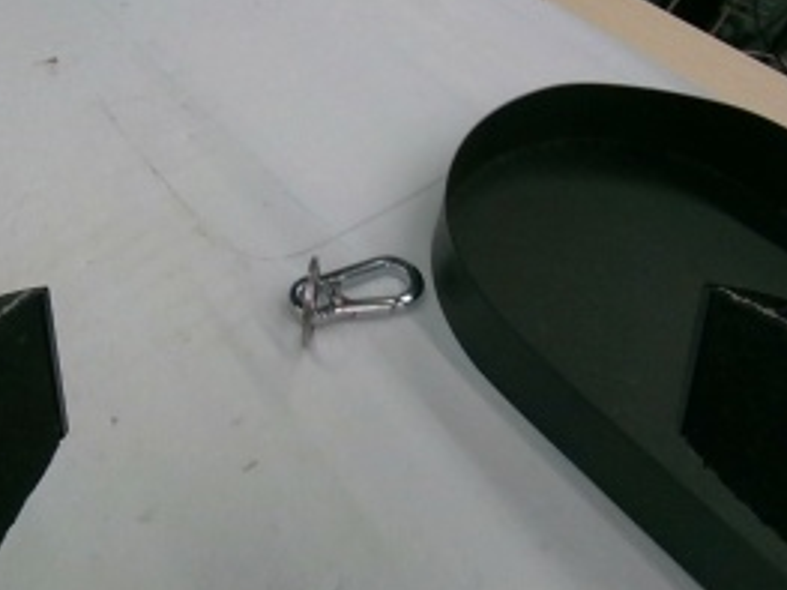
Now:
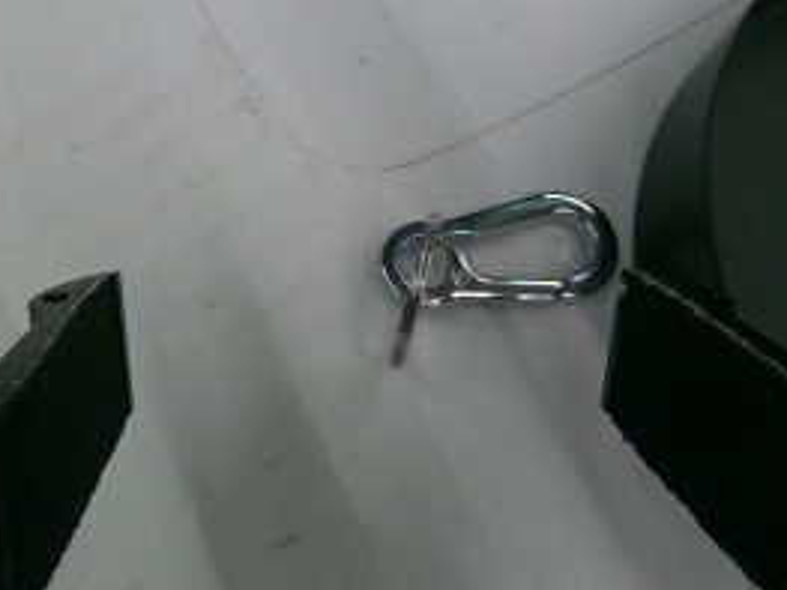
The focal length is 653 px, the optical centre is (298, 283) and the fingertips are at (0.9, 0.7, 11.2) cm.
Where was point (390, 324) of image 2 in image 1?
[299, 334]
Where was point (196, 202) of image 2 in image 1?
[171, 284]
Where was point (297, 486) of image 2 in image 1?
[253, 433]
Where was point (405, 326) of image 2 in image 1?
[307, 332]
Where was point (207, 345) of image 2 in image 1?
[188, 360]
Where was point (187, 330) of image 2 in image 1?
[174, 353]
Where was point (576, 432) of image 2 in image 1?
[420, 384]
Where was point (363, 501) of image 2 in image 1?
[296, 436]
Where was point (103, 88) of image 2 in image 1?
[106, 229]
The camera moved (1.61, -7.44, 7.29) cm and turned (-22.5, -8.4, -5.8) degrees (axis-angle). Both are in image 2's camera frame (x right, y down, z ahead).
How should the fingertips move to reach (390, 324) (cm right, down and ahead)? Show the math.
Match in image 1: (299, 334)
Lens distortion: small
Corrected for the turn = (299, 334) rotated by (22.5, 8.4, 5.8) degrees = (407, 74)
Disparity in y = 74 - 324 = -250 px
Pixels from centre = 74 - 283 = -209 px
Depth = (focal length · move down - pixels from centre · move ahead) / disparity = (653 · (-7.44) - (-209) · 7.29) / (-250) = (-4858.32 - (-1523.61)) / (-250) = -3334.71 / (-250) = 13.3 cm
Right of the camera = (x - centre x) · depth / focal length = (390 - 298) · 13.3 / 653 = 1.9 cm
Down from the camera = (y - centre y) · depth / focal length = (324 - 283) · 13.3 / 653 = 0.8 cm
From the fingertips = (right, down, depth) - fingertips = (1.9, 0.8, 13.3) - (0.9, 0.7, 11.2) = (1.0, 0.1, 2.1) cm
Between the fingers? no
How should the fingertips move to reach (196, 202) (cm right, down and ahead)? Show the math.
Match in image 1: (171, 284)
Lens distortion: small
Corrected for the turn = (171, 284) rotated by (22.5, 8.4, 5.8) degrees = (277, 7)
Disparity in y = 7 - 202 = -195 px
Pixels from centre = 7 - 283 = -276 px
Depth = (focal length · move down - pixels from centre · move ahead) / disparity = (653 · (-7.44) - (-276) · 7.29) / (-195) = (-4858.32 - (-2012.04)) / (-195) = -2846.28 / (-195) = 14.6 cm
Right of the camera = (x - centre x) · depth / focal length = (196 - 298) · 14.6 / 653 = -2.3 cm
Down from the camera = (y - centre y) · depth / focal length = (202 - 283) · 14.6 / 653 = -1.8 cm
From the fingertips = (right, down, depth) - fingertips = (-2.3, -1.8, 14.6) - (0.9, 0.7, 11.2) = (-3.2, -2.5, 3.4) cm
Between the fingers? no
